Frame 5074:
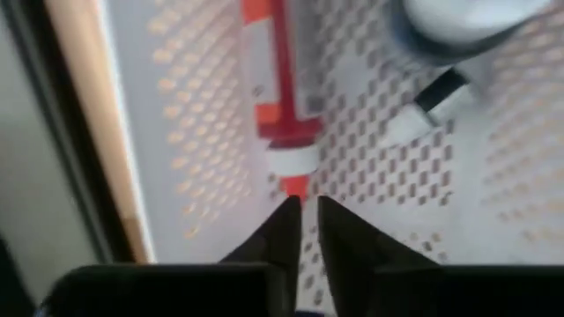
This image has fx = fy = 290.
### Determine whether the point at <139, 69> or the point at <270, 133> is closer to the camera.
the point at <139, 69>

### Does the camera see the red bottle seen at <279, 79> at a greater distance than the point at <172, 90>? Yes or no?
yes

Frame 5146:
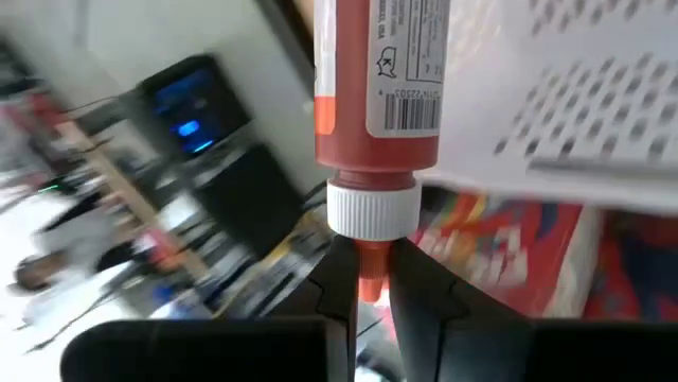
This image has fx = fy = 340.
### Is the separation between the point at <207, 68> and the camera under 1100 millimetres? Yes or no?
no

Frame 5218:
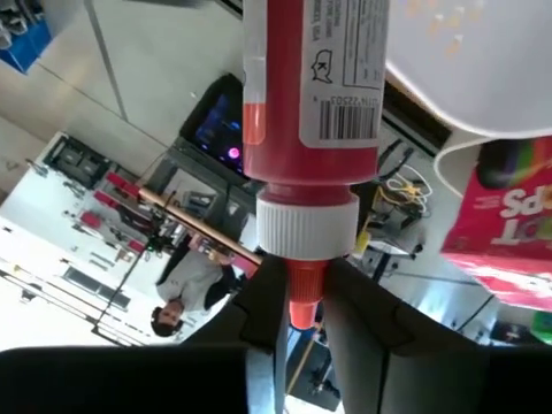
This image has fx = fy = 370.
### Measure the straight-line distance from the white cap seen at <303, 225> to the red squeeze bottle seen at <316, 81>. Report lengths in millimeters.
30 millimetres

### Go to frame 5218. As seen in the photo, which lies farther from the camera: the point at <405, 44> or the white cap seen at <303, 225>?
the point at <405, 44>

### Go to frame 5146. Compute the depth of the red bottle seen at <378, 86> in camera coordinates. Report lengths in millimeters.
72 millimetres

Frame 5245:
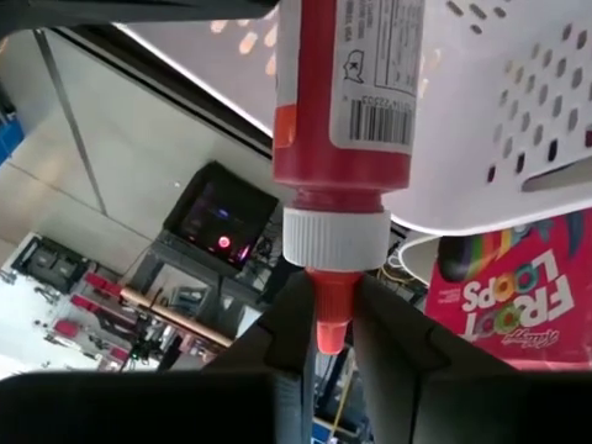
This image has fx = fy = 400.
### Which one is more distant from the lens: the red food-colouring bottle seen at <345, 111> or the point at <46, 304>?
the point at <46, 304>

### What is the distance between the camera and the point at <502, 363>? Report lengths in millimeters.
61 millimetres

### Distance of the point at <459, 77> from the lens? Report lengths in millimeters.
165 millimetres

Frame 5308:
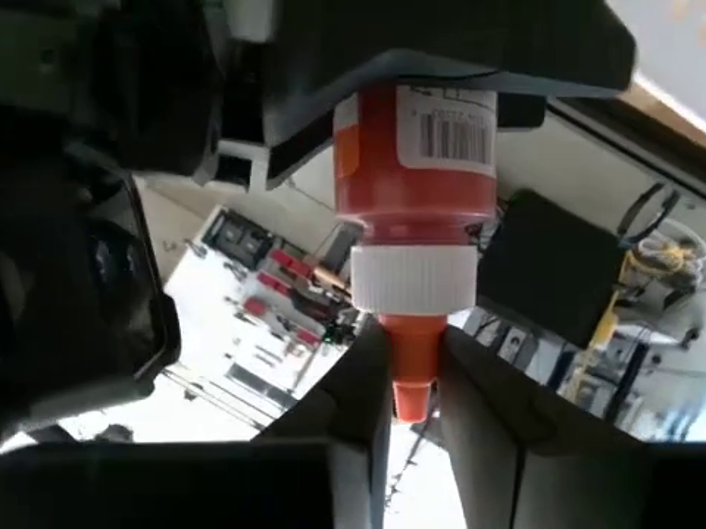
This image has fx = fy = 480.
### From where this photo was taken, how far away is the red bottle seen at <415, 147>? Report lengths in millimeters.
81 millimetres

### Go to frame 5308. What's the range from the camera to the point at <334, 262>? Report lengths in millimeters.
2679 millimetres

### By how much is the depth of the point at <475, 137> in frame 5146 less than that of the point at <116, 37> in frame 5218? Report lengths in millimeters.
2417 millimetres

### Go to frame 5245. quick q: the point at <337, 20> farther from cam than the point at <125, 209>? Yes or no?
no

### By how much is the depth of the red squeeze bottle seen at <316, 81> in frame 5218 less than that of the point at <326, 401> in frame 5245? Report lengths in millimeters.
2519 millimetres

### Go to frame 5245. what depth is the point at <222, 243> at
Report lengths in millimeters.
2269 millimetres

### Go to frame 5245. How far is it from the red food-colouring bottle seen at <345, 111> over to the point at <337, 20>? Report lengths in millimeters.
17 millimetres

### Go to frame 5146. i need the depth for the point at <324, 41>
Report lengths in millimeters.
77 millimetres

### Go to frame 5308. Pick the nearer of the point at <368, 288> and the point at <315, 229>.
the point at <368, 288>

